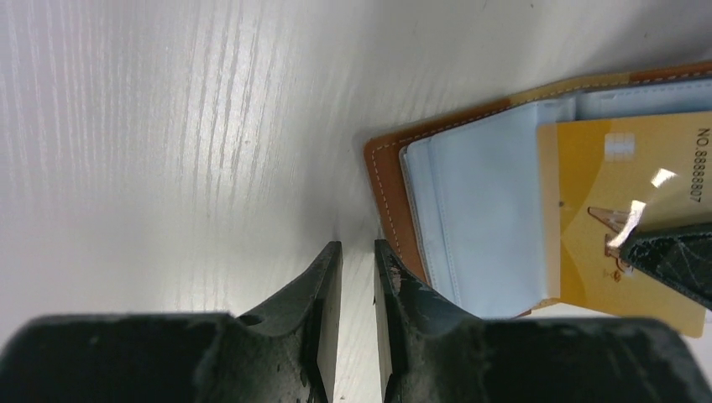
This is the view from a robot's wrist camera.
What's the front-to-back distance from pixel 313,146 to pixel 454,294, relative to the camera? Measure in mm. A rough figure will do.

Approximately 29 mm.

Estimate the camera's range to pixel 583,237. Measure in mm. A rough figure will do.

Approximately 149 mm.

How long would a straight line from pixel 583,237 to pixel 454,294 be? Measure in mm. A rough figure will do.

Approximately 58 mm.

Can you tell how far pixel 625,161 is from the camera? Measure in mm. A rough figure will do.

Approximately 132 mm.

